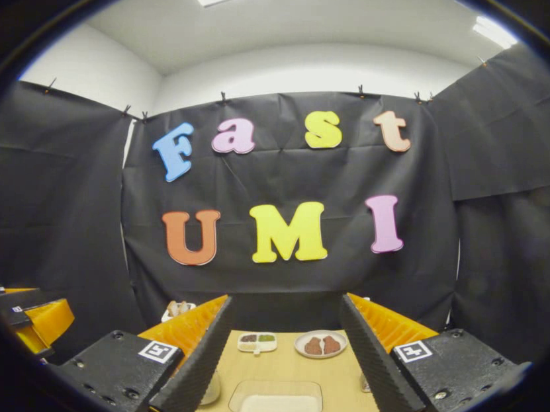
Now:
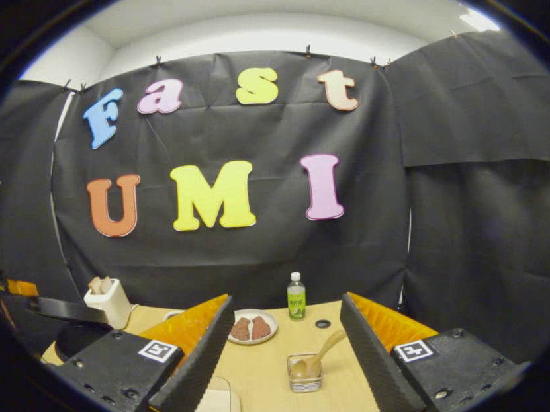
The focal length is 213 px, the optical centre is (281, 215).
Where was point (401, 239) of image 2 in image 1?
[450, 267]
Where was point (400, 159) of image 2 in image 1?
[449, 194]
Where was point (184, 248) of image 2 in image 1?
[261, 277]
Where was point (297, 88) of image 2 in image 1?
[357, 131]
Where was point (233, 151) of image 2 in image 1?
[307, 192]
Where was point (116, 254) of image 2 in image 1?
[191, 281]
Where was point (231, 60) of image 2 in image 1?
[295, 102]
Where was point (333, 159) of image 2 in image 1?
[394, 198]
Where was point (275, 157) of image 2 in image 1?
[344, 198]
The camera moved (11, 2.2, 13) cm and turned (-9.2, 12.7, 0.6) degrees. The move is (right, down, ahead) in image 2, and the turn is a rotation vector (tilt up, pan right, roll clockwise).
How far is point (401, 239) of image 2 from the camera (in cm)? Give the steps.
In image 1: (450, 267)
Lens distortion: too large to triangulate
Estimated depth ~ 98.0 cm
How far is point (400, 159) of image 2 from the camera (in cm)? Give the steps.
In image 1: (449, 194)
Lens distortion: too large to triangulate
Estimated depth ~ 98.2 cm
